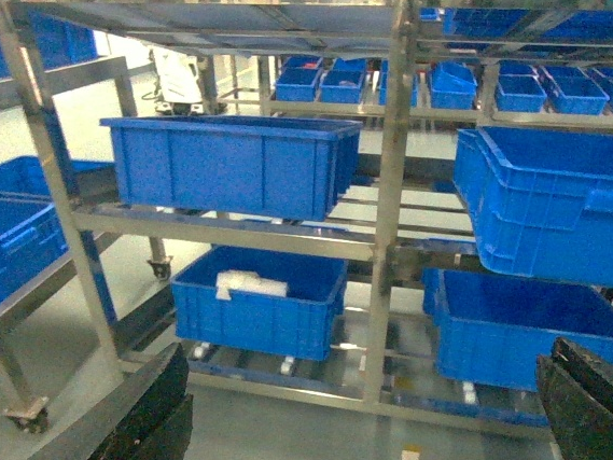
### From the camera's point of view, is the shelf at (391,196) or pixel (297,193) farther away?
pixel (297,193)

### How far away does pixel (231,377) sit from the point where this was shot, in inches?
about 42 inches

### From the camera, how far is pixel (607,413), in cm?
about 8 centimeters

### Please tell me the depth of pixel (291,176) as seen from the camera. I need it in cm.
about 84 centimeters

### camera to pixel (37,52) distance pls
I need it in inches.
about 33 inches

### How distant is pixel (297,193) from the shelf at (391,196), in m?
about 0.20 meters

